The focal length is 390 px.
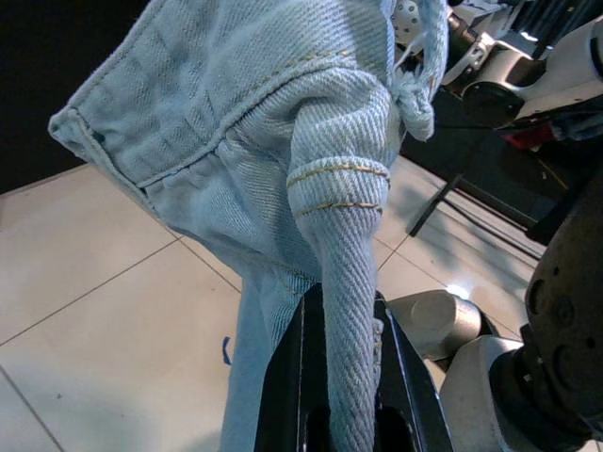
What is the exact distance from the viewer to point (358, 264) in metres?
0.068

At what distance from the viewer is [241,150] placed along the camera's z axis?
105mm

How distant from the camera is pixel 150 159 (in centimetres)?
14.1

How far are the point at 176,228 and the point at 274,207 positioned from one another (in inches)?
2.37

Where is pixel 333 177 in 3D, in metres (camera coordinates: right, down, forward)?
(0.005, -0.009, 0.069)

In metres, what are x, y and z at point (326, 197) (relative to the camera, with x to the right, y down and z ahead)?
(0.004, -0.005, 0.069)

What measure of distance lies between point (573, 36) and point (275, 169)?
0.335m

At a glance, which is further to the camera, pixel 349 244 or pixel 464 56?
pixel 464 56

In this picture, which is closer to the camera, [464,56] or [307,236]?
[307,236]

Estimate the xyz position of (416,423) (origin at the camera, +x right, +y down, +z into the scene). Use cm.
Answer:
(1.8, 3.1, 6.1)

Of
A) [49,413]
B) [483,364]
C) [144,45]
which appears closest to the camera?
[144,45]

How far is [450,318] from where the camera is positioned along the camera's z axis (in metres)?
0.412

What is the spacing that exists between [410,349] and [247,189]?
0.061 metres

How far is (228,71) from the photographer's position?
0.329 feet

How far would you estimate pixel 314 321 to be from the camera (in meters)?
0.076

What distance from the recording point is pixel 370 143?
7.3 cm

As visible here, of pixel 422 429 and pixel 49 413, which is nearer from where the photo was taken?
pixel 422 429

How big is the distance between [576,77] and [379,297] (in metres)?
0.326

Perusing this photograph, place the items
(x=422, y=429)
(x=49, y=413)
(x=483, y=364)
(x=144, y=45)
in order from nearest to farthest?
1. (x=422, y=429)
2. (x=144, y=45)
3. (x=483, y=364)
4. (x=49, y=413)

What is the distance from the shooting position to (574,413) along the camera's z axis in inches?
10.01

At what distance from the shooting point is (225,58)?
0.101m

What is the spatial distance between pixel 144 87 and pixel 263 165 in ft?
0.200

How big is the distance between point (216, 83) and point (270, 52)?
0.025 meters
